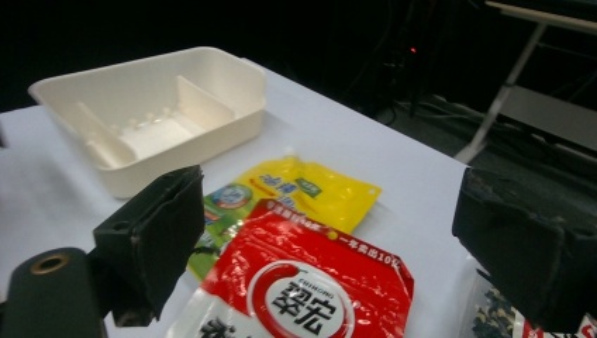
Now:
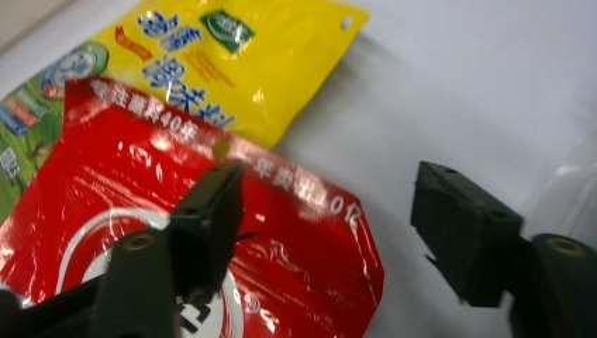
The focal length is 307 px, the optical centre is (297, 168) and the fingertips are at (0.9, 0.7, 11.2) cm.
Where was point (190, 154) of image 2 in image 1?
[317, 236]
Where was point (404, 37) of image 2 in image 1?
[391, 201]
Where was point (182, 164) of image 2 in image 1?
[313, 240]
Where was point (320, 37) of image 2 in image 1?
[357, 196]
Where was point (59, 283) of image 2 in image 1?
[250, 294]
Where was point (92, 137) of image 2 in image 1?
[263, 226]
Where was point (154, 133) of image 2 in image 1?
[297, 226]
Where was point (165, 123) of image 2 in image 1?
[302, 223]
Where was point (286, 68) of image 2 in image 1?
[343, 208]
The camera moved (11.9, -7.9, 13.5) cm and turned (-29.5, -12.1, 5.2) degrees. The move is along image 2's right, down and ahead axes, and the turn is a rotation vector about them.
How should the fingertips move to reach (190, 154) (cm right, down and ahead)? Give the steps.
Same point in image 1: (317, 236)
Lens distortion: small
Without the rotation = (317, 236) rotated by (29.5, 12.1, -5.2) degrees = (386, 68)
Disparity in x = 386 − 190 = 196 px
Pixels from centre = 386 − 297 = 89 px
Depth = (focal length × move right − pixels from centre × move ahead) ÷ disparity = (307 × 11.9 − 89 × 13.5) ÷ 196 = (3653.3 − 1201.5) ÷ 196 = 2451.8 ÷ 196 = 12.5 cm
Right of the camera = (x − centre x) × depth ÷ focal length = (190 − 297) × 12.5 ÷ 307 = -4.4 cm
Down from the camera = (y − centre y) × depth ÷ focal length = (154 − 168) × 12.5 ÷ 307 = -0.6 cm
From the fingertips = (right, down, depth) − fingertips = (-4.4, -0.6, 12.5) − (0.9, 0.7, 11.2) = (-5.3, -1.3, 1.3) cm
Would closing now pinch that exact spot? no
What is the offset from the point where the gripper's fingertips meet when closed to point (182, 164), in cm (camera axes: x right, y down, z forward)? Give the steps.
Same point in image 1: (313, 240)
Lens distortion: small
Without the rotation = (313, 240) rotated by (29.5, 12.1, -5.2) degrees = (381, 72)
Disparity in x = 381 − 182 = 199 px
Pixels from centre = 381 − 297 = 84 px
Depth = (focal length × move right − pixels from centre × move ahead) ÷ disparity = (307 × 11.9 − 84 × 13.5) ÷ 199 = (3653.3 − 1134) ÷ 199 = 2519.3 ÷ 199 = 12.7 cm
Right of the camera = (x − centre x) × depth ÷ focal length = (182 − 297) × 12.7 ÷ 307 = -4.8 cm
Down from the camera = (y − centre y) × depth ÷ focal length = (164 − 168) × 12.7 ÷ 307 = -0.2 cm
From the fingertips = (right, down, depth) − fingertips = (-4.8, -0.2, 12.7) − (0.9, 0.7, 11.2) = (-5.7, -0.9, 1.5) cm
Would closing now pinch that exact spot? no
